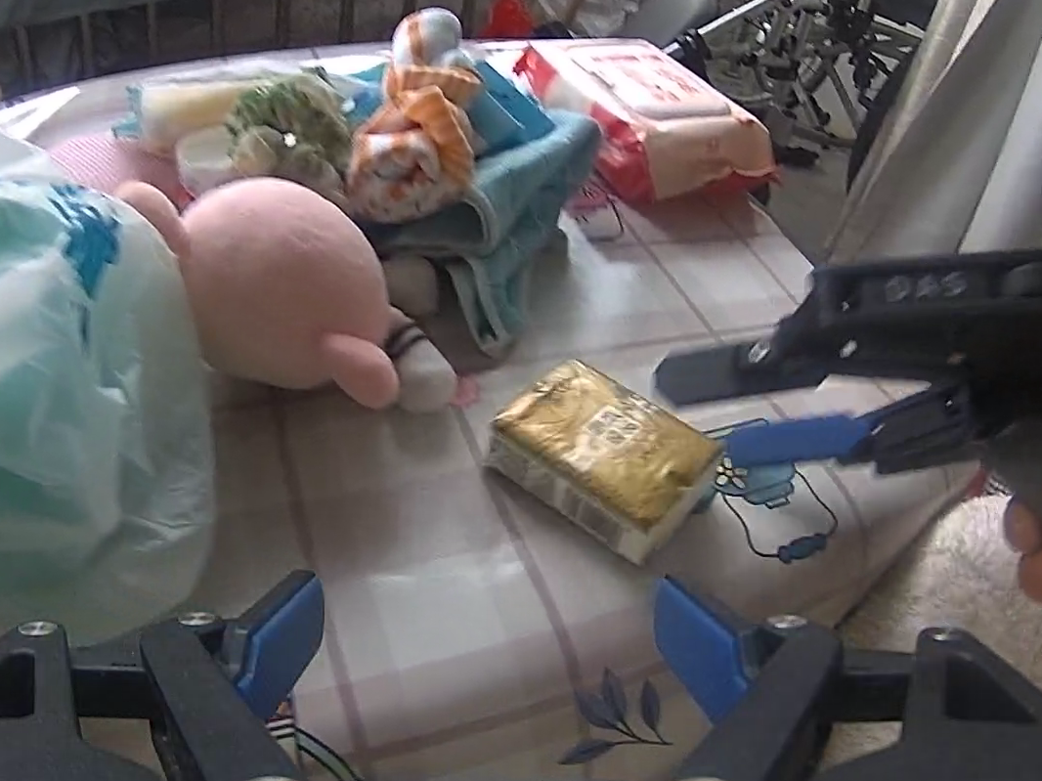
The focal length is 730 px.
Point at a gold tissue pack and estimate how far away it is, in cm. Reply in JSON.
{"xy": [600, 445], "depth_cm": 24.7}
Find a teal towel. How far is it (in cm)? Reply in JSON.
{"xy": [512, 208], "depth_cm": 32.4}
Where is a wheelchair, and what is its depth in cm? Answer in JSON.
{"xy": [854, 13], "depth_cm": 92.4}
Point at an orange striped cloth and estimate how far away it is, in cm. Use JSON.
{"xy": [414, 150], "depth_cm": 28.5}
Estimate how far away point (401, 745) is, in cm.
19.9
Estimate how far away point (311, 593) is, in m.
0.127
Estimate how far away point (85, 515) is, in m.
0.165
